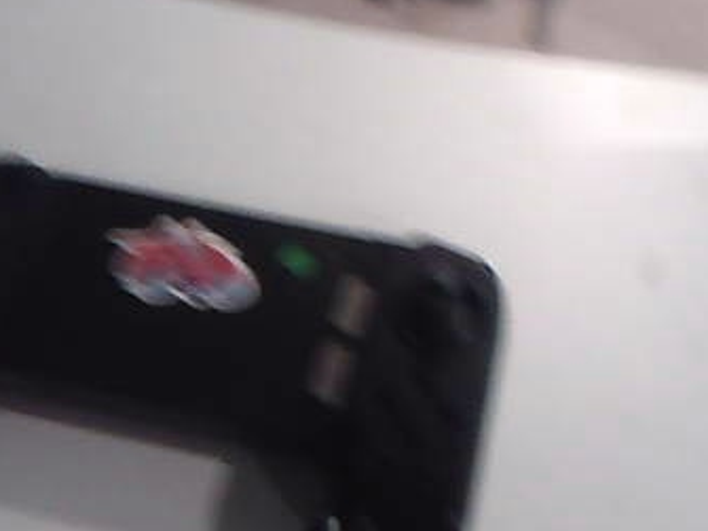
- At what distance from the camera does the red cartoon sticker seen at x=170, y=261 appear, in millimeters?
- 331 millimeters
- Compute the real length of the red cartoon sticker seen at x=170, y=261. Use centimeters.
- 4.7 centimeters
